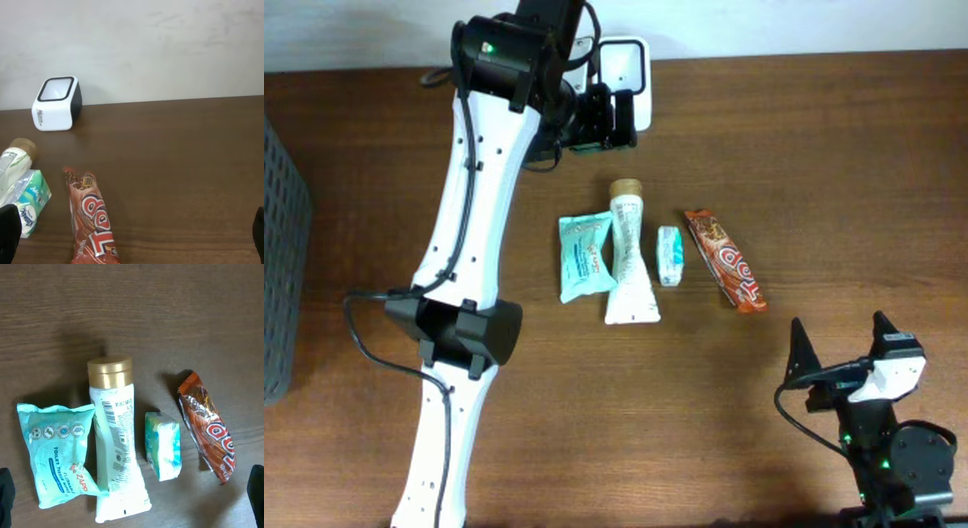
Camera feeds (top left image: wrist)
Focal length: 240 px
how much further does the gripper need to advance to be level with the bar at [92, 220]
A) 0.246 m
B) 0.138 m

B

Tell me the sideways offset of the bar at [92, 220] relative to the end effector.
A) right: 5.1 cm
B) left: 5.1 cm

B

